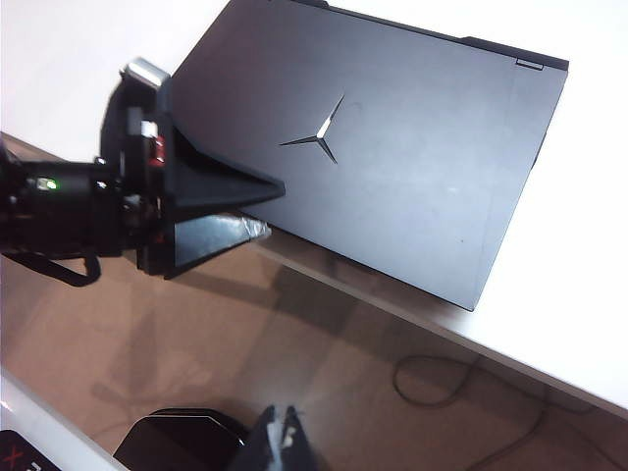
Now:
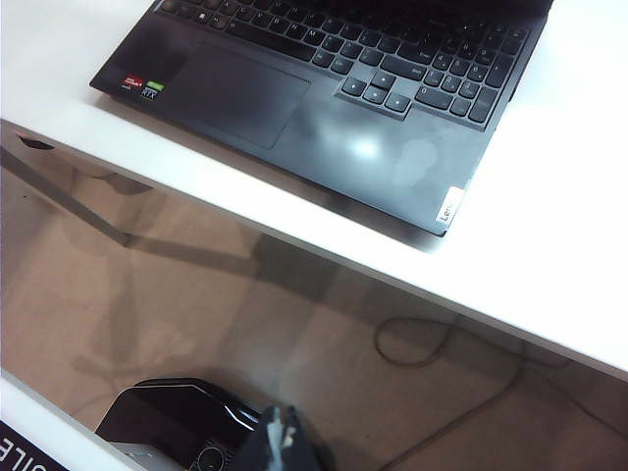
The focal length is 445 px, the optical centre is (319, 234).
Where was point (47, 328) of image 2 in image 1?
[69, 352]
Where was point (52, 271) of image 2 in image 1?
[77, 296]
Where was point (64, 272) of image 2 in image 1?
[89, 297]
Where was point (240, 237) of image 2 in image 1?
[261, 269]
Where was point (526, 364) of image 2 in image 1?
[549, 409]
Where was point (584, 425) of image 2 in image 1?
out of view
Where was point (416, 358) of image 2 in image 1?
[435, 398]
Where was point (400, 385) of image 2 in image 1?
[418, 425]
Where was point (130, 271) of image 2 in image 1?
[152, 298]
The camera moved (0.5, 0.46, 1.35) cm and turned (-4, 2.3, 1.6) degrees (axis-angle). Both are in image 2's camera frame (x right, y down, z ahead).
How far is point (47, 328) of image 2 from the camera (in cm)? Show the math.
Match in image 1: (69, 352)
Lens distortion: small
Without the rotation = (69, 352) rotated by (4, -2.3, -1.6) degrees = (52, 329)
Shift in x = 52 - 47 = 5 px, too small to triangulate
Depth ≈ 118.1 cm
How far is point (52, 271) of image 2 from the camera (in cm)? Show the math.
Match in image 1: (77, 296)
Lens distortion: small
Without the rotation = (77, 296) rotated by (4, -2.3, -1.6) degrees = (57, 273)
Shift in x = 57 - 52 = 5 px, too small to triangulate
Depth ≈ 123.7 cm
